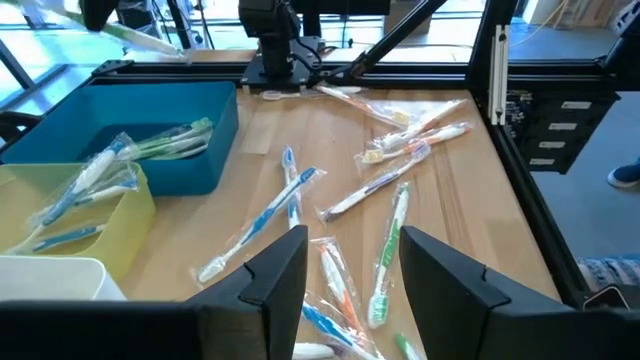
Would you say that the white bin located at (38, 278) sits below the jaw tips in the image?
Yep.

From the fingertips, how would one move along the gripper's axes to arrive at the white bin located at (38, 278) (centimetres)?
26.3 cm to the left, 12.1 cm down and 14.1 cm forward in the gripper frame.

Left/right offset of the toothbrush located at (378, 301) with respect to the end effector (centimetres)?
Estimate: 4.2 cm to the right.

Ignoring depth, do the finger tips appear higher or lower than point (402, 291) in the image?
The finger tips are higher in the image.

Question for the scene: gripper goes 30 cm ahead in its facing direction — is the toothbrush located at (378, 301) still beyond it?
Nope

